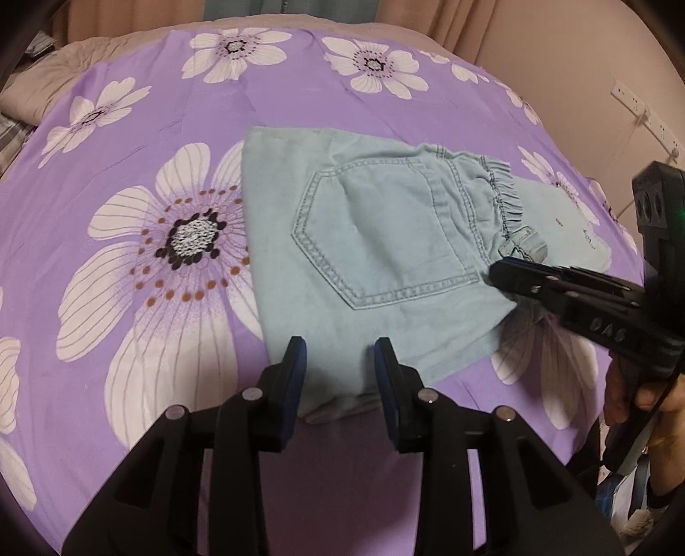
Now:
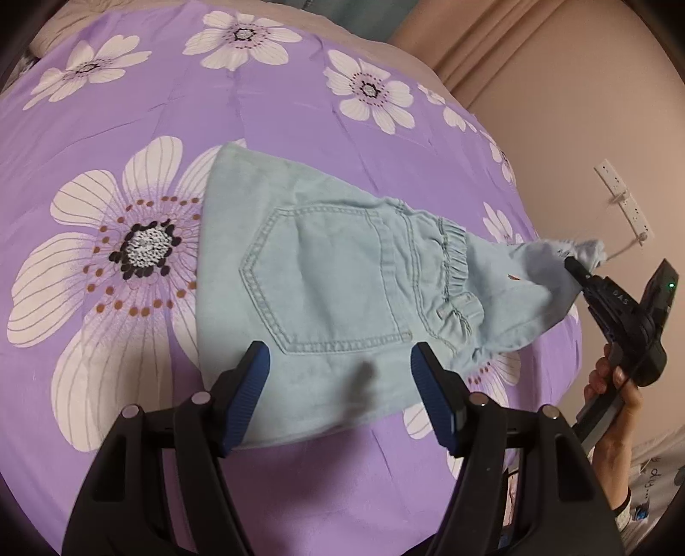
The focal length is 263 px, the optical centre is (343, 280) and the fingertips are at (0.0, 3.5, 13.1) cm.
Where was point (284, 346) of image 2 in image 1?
[352, 301]
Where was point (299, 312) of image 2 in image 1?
[361, 264]
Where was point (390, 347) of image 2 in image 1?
[461, 288]
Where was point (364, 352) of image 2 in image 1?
[437, 295]
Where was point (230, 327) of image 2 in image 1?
[292, 293]
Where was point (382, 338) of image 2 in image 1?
[452, 279]
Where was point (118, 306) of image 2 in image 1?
[170, 295]
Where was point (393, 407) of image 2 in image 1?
[479, 352]
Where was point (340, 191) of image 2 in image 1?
[376, 145]
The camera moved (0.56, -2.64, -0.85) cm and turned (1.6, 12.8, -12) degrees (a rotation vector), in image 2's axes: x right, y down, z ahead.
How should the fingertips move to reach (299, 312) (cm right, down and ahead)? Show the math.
In image 1: (361, 264)
Lens distortion: small
Corrected for the turn = (361, 264) rotated by (-1.6, -12.8, 12) degrees = (305, 269)
Shift in y = 269 - 312 = -43 px
Pixels from centre = 269 - 280 = -11 px
Depth = (focal length · move down - pixels from centre · move ahead) / shift = (263 · (-2.64) - (-11) · (-0.85)) / (-43) = (-694.32 - 9.35) / (-43) = -703.67 / (-43) = 16.4 cm
Right of the camera = (x - centre x) · depth / focal length = (299 - 343) · 16.4 / 263 = -2.7 cm
Down from the camera = (y - centre y) · depth / focal length = (312 - 280) · 16.4 / 263 = 2.0 cm
From the fingertips = (right, down, depth) - fingertips = (-2.7, 2.0, 16.4) - (0.0, 3.5, 13.1) = (-2.7, -1.5, 3.3) cm
Between the fingers? no
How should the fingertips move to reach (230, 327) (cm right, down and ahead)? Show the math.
In image 1: (292, 293)
Lens distortion: too large to triangulate
Depth by eye ≈ 13.3 cm
Right of the camera ≈ -6.2 cm
Down from the camera ≈ 2.6 cm
From the fingertips = (right, down, depth) - fingertips = (-6.2, 2.6, 13.3) - (0.0, 3.5, 13.1) = (-6.2, -0.9, 0.2) cm
Between the fingers? no
